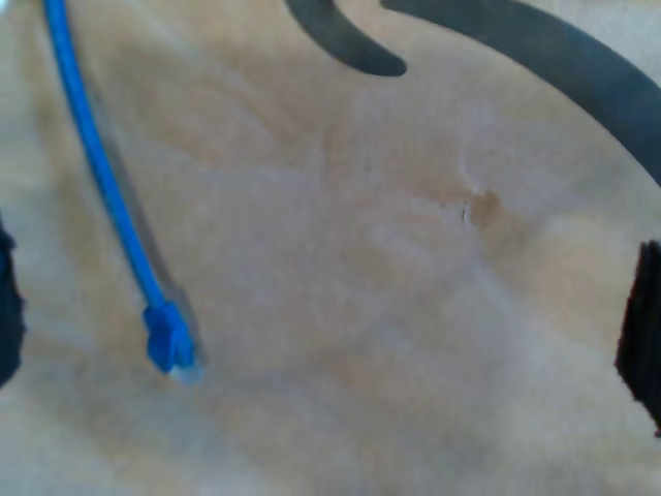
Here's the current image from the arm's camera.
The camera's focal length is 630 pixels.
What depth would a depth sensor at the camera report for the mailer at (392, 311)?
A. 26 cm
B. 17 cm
A
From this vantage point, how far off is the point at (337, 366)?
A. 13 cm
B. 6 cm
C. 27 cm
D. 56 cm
C
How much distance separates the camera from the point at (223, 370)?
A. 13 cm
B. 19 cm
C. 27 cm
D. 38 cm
C
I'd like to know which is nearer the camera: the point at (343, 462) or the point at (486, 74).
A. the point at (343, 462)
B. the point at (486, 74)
B
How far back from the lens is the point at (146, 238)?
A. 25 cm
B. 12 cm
A
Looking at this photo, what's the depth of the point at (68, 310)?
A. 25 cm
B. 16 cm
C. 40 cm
A
